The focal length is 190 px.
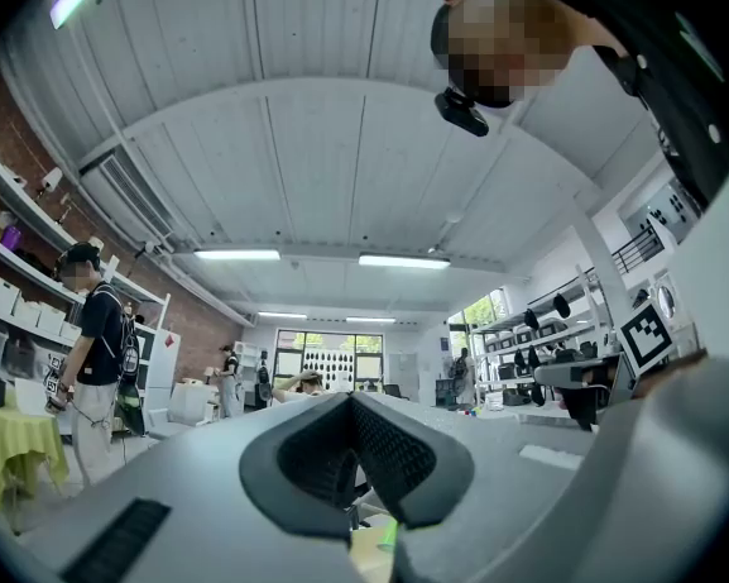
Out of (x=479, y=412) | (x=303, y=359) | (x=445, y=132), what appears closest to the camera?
(x=445, y=132)

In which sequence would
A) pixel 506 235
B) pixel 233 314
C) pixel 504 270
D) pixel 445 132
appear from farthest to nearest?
pixel 233 314 → pixel 504 270 → pixel 506 235 → pixel 445 132

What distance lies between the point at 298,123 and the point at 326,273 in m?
2.490

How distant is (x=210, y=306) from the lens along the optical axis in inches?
155.50

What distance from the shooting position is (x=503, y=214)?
6.828ft

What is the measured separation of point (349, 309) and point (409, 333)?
281.0 centimetres

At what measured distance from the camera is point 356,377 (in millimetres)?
5770

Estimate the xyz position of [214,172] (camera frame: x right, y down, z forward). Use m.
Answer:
(-1.547, -1.261, 1.477)

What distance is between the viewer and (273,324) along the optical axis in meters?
5.777

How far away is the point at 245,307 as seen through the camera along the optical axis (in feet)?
15.755

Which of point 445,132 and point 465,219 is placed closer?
point 445,132

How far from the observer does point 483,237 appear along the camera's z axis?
8.218 feet

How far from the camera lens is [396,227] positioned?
94.38 inches

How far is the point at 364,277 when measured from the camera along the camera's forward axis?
360.6 centimetres

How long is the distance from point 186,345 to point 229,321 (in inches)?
70.97

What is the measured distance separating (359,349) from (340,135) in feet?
19.164

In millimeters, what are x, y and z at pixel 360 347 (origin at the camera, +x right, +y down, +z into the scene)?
(-118, 1870, 6247)

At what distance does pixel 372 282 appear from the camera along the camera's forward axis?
3.779 metres

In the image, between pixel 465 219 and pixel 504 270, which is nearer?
pixel 465 219

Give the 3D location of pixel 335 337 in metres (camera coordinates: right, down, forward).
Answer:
(-0.969, 1.532, 6.243)

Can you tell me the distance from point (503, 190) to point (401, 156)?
124.6cm

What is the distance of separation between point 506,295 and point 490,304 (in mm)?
1364

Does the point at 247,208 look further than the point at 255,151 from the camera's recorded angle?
Yes
